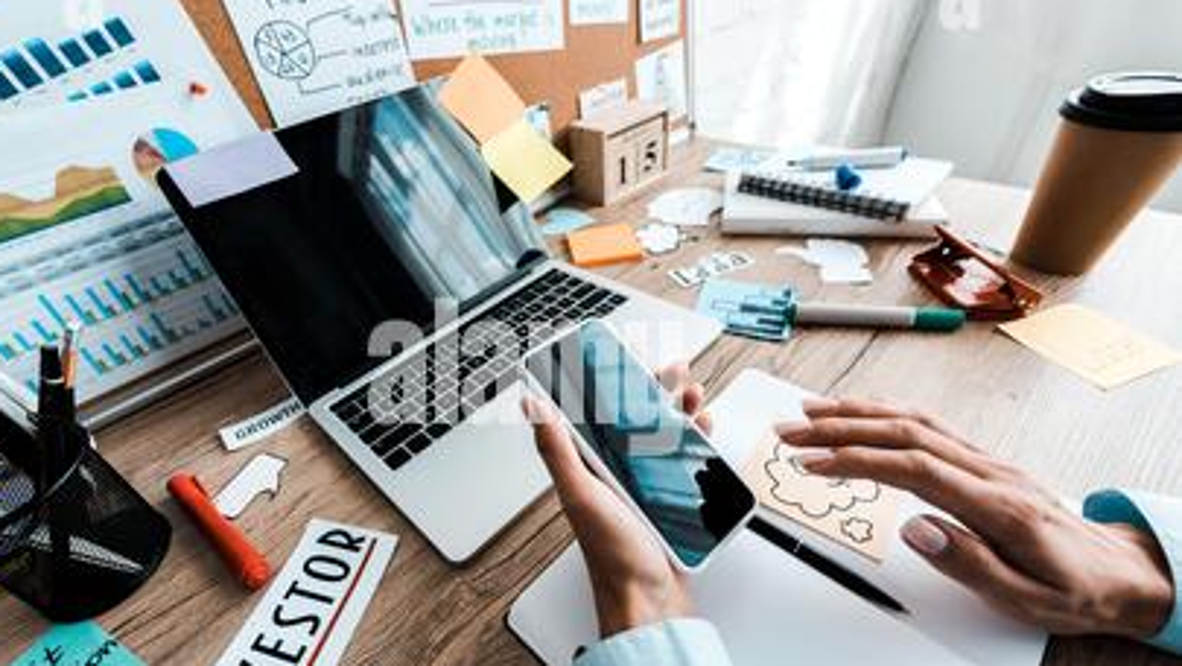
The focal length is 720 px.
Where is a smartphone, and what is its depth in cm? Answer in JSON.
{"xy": [643, 442], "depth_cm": 39.0}
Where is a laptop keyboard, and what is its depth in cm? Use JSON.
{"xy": [465, 369], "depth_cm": 48.4}
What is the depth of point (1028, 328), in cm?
48.3
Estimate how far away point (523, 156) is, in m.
0.586
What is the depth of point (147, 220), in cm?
47.0
